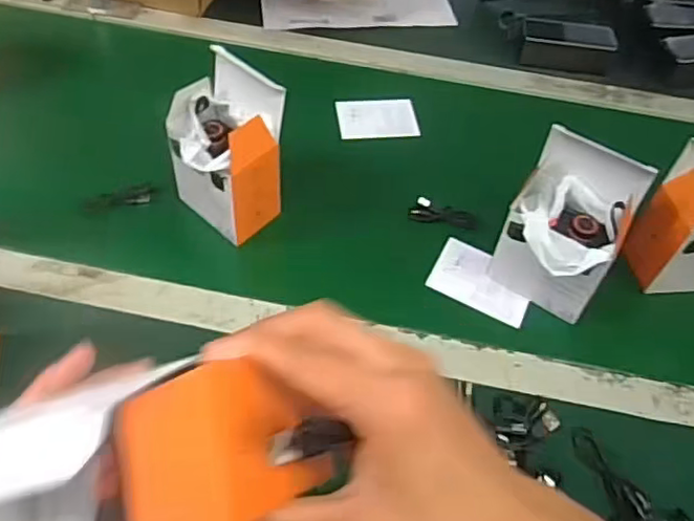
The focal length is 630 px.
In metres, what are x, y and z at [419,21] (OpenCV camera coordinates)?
(0.112, -0.364, 0.913)

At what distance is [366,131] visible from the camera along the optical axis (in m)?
0.783

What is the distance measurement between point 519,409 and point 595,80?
1.719 ft

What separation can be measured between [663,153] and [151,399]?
2.111 feet

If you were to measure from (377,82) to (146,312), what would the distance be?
40.3cm

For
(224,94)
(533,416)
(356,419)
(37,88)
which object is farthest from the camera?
(37,88)

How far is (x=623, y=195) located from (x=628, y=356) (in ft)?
1.127

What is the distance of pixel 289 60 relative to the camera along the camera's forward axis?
0.797 meters

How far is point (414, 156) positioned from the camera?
0.772m

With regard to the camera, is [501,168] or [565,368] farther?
[501,168]

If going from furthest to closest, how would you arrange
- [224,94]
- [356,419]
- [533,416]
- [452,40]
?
[452,40] > [224,94] > [533,416] > [356,419]

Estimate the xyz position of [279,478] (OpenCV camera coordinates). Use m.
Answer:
(-0.029, 0.092, 0.298)

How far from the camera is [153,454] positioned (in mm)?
230

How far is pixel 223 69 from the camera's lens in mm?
619

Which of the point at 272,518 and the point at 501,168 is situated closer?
the point at 272,518

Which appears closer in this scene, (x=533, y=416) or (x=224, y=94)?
(x=533, y=416)

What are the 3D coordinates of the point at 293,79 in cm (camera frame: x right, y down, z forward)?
(-6.9, -23.8, 79.9)

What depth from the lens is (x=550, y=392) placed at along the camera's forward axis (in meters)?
0.587

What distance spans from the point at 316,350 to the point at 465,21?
2.548 ft

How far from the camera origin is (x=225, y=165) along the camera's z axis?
57.6 centimetres

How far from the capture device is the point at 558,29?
0.833 metres

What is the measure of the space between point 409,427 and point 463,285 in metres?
0.398

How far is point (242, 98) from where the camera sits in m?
0.611
